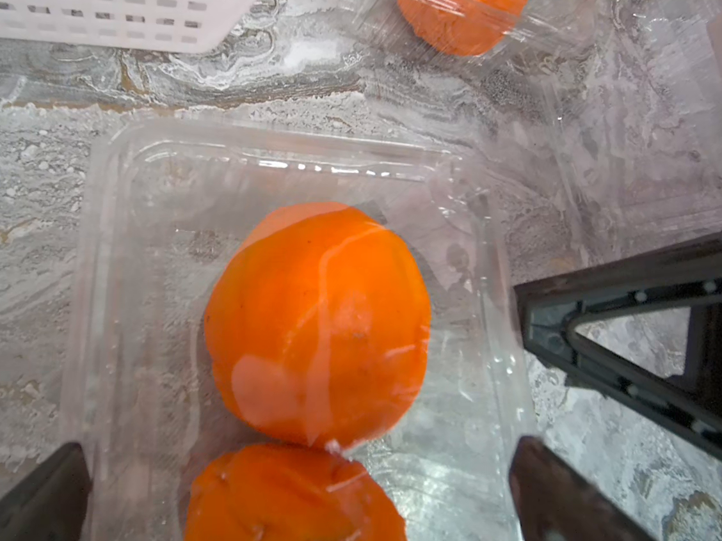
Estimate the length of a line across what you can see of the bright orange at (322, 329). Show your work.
Actual size ≈ 6.7 cm
Endpoints: (257, 429), (388, 230)
Size in pixels = √((388 - 257)² + (429 - 230)²) = 238 px
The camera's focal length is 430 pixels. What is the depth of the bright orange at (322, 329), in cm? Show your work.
Depth = focal length × actual size / size in pixels = 430 × 6.7 / 238 = 12.1 cm
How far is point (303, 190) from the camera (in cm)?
20.4
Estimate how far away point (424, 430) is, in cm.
18.9
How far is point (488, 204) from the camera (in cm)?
23.7
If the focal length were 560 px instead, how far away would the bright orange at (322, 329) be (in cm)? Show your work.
Depth = focal length × actual size / size in pixels = 560 × 6.7 / 238 = 15.8 cm
